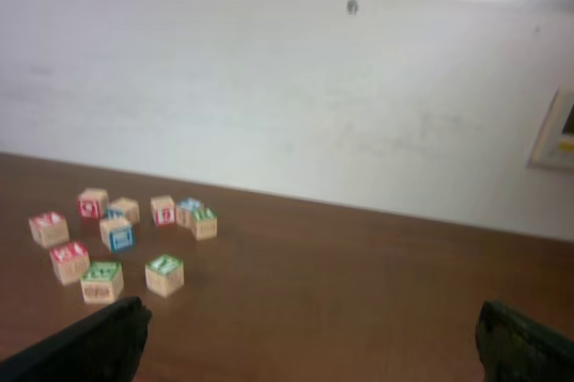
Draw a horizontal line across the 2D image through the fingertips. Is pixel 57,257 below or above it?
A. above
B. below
A. above
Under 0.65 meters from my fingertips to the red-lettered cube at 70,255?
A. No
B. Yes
B. Yes
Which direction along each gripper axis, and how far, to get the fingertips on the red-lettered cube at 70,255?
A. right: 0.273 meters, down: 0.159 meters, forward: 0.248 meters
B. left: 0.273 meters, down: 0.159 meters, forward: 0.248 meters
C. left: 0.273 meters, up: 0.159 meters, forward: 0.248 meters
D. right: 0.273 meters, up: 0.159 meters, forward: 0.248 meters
B. left: 0.273 meters, down: 0.159 meters, forward: 0.248 meters
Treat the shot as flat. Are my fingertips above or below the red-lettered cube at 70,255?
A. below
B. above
A. below
